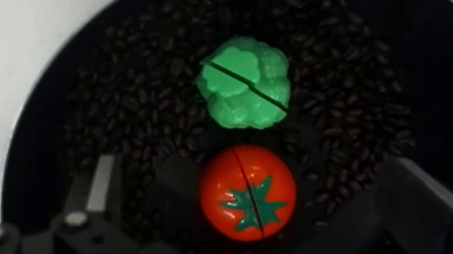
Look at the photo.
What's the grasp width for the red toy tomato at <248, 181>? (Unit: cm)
5.8
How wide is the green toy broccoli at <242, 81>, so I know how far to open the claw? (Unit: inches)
2.0
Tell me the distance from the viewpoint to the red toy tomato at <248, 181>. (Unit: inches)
10.8
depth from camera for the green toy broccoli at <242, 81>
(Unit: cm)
23.7
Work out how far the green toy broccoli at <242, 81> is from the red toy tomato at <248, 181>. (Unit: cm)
6.8
